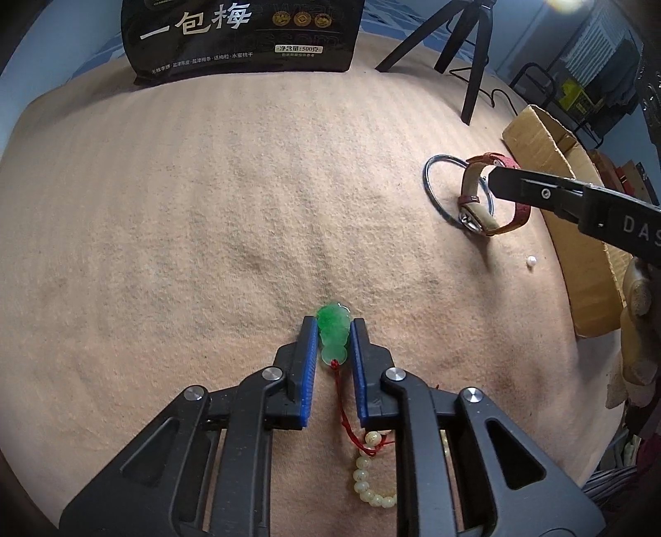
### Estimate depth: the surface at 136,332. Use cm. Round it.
Approximately 10cm.

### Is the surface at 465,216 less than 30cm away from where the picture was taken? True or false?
true

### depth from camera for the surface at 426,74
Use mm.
Its depth is about 260mm.

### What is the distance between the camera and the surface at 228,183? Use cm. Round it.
Around 14cm.

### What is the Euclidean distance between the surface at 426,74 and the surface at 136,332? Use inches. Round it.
16in or so.

